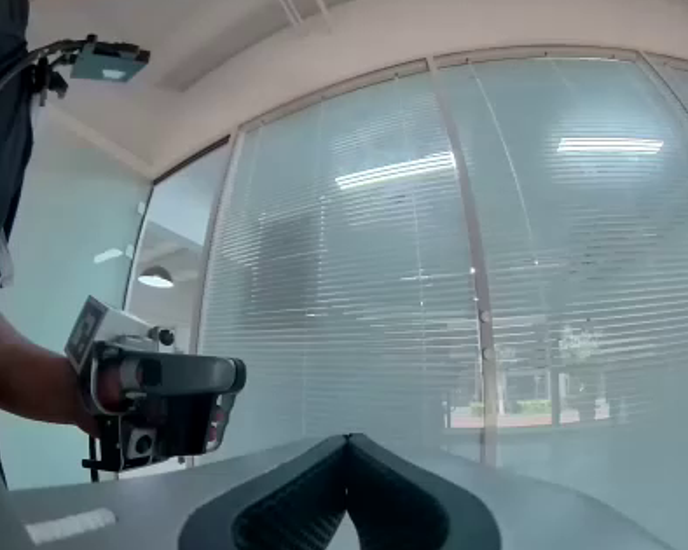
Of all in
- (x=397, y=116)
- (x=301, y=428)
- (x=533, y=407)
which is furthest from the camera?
(x=397, y=116)

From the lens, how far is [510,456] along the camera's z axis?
47.5cm

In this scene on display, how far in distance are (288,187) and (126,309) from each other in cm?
136.6

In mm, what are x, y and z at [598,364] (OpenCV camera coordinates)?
(623, 199, 467)

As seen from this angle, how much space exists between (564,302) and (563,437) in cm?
33.5

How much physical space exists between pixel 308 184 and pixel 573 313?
983 mm

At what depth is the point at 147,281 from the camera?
1503 mm

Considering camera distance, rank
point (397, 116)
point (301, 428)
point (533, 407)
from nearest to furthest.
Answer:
point (533, 407) → point (301, 428) → point (397, 116)

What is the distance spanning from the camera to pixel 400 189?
0.859 m

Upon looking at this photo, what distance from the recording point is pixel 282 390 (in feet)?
2.565

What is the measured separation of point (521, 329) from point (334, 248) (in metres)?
0.608

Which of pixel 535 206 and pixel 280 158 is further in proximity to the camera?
pixel 280 158

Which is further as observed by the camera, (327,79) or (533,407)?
(327,79)

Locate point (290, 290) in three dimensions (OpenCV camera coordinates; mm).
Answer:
(-183, 52, 899)

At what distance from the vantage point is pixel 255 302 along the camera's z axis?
0.942 metres

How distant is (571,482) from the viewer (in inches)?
15.26

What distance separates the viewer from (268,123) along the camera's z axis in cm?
131.5

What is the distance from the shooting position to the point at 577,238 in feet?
1.927

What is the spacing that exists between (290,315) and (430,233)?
1.693ft

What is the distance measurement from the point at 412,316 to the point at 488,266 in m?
0.247

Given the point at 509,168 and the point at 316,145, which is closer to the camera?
the point at 509,168

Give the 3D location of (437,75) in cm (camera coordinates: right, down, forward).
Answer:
(37.9, -84.6, 95.8)

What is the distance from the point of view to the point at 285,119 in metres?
1.260
